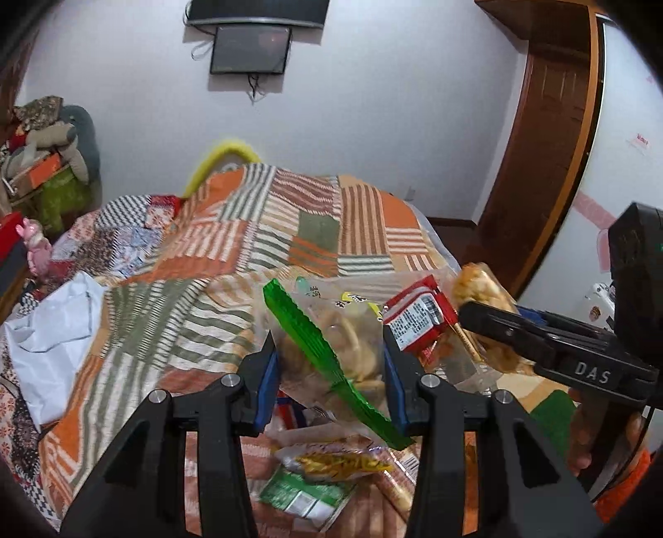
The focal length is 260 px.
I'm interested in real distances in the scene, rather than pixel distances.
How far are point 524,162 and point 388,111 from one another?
1.215m

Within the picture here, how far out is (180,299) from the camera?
26.7cm

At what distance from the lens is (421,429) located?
0.063 m

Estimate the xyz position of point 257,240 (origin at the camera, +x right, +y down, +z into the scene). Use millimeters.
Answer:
(-146, -54, 485)

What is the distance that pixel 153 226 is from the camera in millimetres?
724

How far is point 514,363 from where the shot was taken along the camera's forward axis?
0.116m

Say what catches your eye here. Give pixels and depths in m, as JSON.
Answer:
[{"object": "green seal strip", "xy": [319, 348], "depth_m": 0.085}, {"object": "red-and-white snack packet", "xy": [418, 317], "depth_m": 0.256}]

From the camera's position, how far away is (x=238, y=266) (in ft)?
1.439

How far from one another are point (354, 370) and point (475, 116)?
217.8 centimetres

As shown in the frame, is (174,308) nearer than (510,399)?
No

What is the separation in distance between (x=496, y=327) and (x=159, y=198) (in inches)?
38.89

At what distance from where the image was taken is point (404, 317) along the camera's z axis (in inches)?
10.35

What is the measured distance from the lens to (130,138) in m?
0.965

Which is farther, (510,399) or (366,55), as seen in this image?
(366,55)

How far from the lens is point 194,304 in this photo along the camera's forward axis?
283 mm

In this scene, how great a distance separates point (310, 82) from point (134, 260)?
1.237 m

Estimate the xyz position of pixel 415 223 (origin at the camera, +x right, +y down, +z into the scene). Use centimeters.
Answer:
(23.3, -12.3, 67.5)

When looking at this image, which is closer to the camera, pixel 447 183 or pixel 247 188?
pixel 247 188
